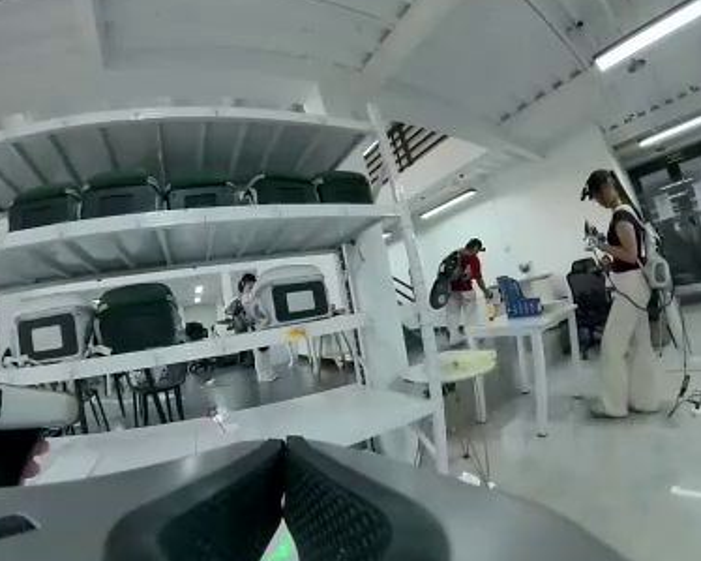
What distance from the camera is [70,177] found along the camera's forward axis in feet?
2.900

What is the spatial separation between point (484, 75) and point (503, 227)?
265.5 centimetres

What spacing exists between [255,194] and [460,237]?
15.787 ft

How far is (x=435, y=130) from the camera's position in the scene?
2.813m

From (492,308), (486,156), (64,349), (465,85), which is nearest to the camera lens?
(64,349)

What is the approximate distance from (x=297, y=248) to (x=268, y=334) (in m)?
0.792

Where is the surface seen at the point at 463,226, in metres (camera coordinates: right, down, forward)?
(2.068, -0.986, 5.113)

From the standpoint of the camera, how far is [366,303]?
1.653 m

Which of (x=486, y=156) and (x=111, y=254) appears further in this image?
(x=486, y=156)

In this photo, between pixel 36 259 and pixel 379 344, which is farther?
pixel 379 344

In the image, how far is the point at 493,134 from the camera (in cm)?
316.0

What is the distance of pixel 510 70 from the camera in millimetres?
2303

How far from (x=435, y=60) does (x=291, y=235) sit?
83.92 inches

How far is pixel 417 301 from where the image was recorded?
1214 mm

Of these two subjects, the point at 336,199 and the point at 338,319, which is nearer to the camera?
the point at 338,319

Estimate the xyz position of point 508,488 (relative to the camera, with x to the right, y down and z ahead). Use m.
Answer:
(0.884, 1.059, 1.225)

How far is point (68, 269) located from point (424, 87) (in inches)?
121.79

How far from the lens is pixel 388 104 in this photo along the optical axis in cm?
226.7

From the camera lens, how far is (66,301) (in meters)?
0.656

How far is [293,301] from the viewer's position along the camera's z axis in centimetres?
110.2

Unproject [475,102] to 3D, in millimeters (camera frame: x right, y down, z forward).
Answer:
(1398, -1904, 2785)

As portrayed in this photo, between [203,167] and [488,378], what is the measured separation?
3.379m

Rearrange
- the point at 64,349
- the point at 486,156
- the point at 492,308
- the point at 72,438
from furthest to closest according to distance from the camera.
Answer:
the point at 486,156 > the point at 492,308 > the point at 72,438 > the point at 64,349
